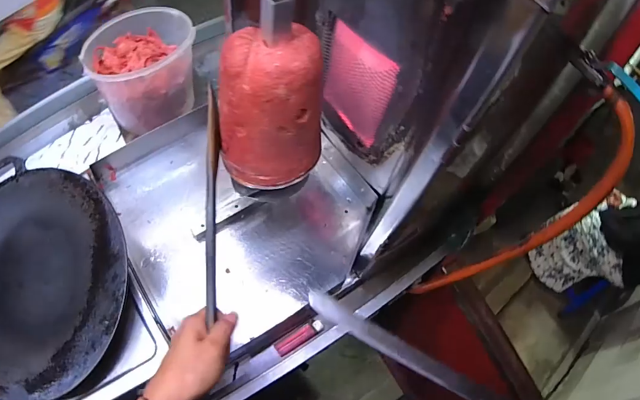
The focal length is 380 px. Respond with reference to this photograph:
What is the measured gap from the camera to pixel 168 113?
2.242 feet

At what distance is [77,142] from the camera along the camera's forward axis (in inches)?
26.61

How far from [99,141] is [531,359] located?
79.45 inches

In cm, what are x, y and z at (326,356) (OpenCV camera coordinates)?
(3.2, 61.2, 139.4)

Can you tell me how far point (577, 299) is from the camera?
184.4 cm

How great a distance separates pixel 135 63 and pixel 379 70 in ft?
1.46

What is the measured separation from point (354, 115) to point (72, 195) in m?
0.42

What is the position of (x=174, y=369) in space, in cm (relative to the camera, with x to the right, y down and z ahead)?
(-14.0, 16.6, 32.3)

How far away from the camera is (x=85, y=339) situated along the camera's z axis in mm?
366

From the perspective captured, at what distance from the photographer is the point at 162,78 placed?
595 millimetres

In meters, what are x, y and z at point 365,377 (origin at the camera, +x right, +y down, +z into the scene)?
(0.188, 0.700, 1.377)

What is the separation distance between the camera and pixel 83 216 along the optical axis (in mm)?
440

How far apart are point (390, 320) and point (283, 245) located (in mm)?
656

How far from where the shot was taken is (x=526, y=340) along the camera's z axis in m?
1.64

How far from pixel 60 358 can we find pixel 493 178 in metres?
0.66

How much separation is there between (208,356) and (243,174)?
8.92 inches

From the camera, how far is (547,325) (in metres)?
1.73

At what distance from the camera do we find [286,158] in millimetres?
441
